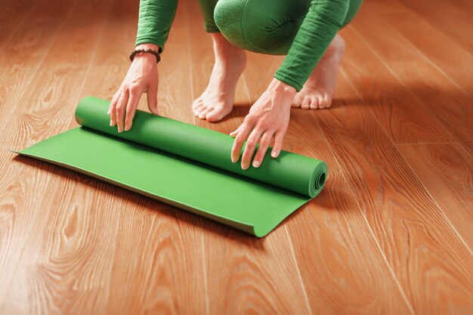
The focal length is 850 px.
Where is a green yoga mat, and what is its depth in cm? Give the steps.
Location: (184, 167)
Edge pixels: (14, 151), (313, 196)
Span in the image = sqrt((313 - 14)^2 + (196 - 151)^2) = 302 px
Real span: about 63.1 cm
Depth = focal length * real span / span in the image = 850 * 63.1 / 302 = 177.6 cm
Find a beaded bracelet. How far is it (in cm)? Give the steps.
Location: (145, 51)
Edge pixels: (131, 53), (159, 54)
Span in the image = sqrt((159 - 131)^2 + (54 - 53)^2) = 28 px
Real span: about 6.1 cm
Depth = focal length * real span / span in the image = 850 * 6.1 / 28 = 185.2 cm
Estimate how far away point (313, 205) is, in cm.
172.6
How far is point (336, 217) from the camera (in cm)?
169.0
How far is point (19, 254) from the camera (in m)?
1.567
